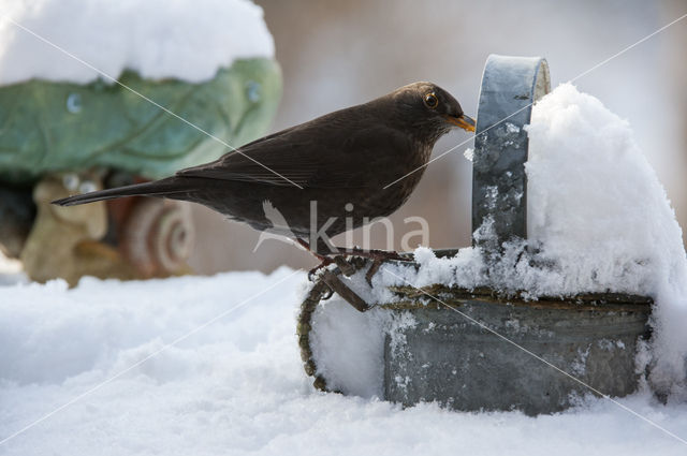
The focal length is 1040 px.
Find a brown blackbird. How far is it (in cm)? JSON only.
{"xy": [318, 170], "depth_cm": 59.0}
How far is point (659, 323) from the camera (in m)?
0.513
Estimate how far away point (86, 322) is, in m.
0.639
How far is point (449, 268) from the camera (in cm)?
50.8
